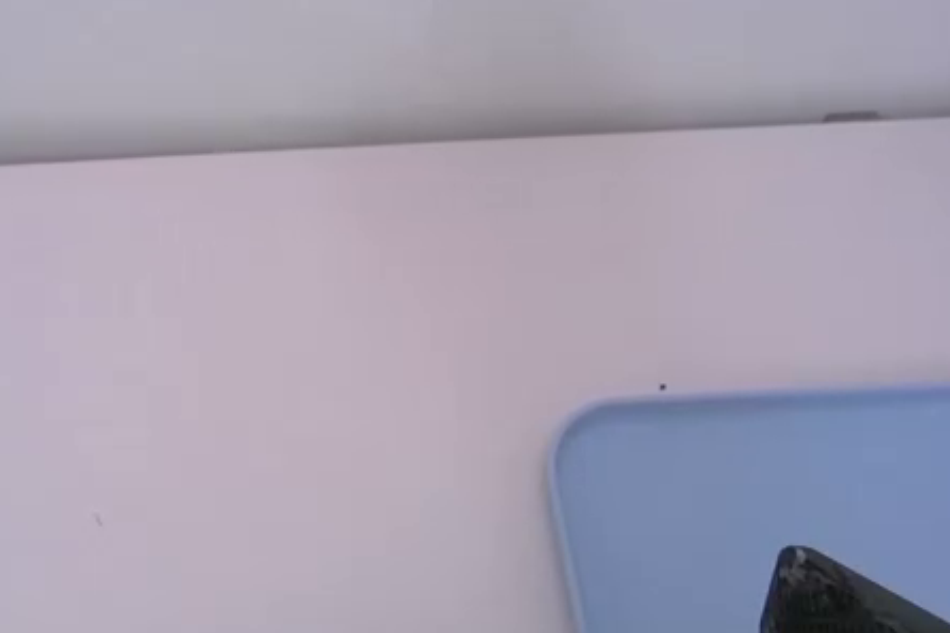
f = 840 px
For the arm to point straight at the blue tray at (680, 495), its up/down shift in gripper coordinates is 15 cm down.
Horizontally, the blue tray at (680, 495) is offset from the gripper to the right.
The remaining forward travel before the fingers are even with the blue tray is 20 cm.
